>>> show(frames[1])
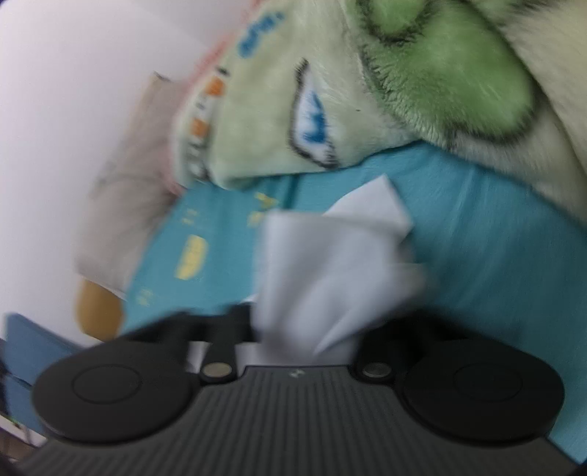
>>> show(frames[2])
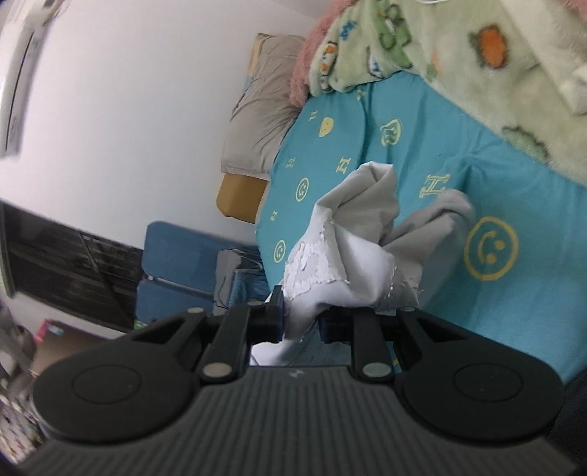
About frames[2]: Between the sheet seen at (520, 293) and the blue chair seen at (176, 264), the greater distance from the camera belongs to the blue chair.
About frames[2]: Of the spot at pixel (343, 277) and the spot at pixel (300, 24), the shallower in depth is the spot at pixel (343, 277).
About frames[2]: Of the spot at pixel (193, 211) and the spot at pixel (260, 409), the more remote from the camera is the spot at pixel (193, 211).
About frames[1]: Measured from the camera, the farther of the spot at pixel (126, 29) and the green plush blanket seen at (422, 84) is the spot at pixel (126, 29).
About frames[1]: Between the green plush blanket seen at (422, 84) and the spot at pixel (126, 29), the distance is 1.097 metres.
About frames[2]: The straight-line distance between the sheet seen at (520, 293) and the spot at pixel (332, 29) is 0.726 metres.
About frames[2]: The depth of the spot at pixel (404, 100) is 0.449 metres.
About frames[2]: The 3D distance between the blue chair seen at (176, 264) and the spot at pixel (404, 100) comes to 1.454 metres.
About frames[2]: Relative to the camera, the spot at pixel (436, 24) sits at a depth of 0.265 metres.
